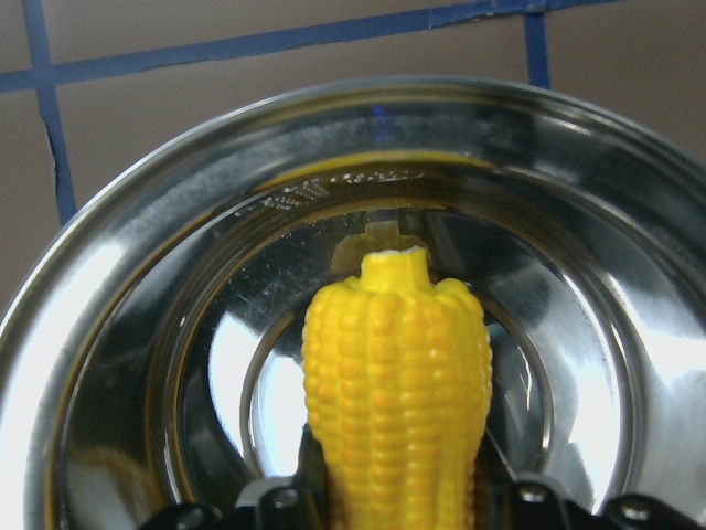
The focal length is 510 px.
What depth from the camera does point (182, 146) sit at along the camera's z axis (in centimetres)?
12.6

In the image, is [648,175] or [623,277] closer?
[648,175]

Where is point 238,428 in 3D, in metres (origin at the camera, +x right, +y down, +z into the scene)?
(-0.050, 0.070, 0.220)

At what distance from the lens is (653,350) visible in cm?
17.5

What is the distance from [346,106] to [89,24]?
7.69 inches

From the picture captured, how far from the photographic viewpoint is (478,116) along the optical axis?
126 mm

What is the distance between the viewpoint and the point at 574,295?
0.634ft

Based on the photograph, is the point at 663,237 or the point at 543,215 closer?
the point at 663,237

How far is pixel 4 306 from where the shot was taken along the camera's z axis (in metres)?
0.265

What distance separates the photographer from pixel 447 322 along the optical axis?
127 millimetres

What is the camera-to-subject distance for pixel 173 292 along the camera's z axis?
6.63 inches

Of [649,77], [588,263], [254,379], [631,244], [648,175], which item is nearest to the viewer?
[648,175]

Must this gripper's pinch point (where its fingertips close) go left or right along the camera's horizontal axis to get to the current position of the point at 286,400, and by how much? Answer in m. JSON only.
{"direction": "left", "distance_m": 0.042}

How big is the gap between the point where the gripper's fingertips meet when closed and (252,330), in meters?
0.081

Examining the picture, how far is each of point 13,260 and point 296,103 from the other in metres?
0.214

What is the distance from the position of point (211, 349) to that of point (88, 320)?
0.074 m

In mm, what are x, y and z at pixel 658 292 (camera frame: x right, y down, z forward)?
(94, 8, 158)

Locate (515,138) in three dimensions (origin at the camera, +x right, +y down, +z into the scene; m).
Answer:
(0.040, -0.032, 0.128)

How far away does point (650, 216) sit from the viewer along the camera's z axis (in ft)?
0.429

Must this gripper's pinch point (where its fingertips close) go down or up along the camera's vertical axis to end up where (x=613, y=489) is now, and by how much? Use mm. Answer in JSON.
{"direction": "down", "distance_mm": 27}

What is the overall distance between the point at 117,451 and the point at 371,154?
13.1 cm

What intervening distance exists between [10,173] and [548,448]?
0.288 metres

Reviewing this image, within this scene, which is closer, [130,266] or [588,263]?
[130,266]

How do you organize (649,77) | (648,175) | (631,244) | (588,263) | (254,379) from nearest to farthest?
1. (648,175)
2. (631,244)
3. (588,263)
4. (254,379)
5. (649,77)

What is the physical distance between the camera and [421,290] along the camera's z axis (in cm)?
13.2

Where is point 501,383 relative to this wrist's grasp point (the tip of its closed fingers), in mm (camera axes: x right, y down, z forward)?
(52, -6, 65)

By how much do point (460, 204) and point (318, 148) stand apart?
0.071 m
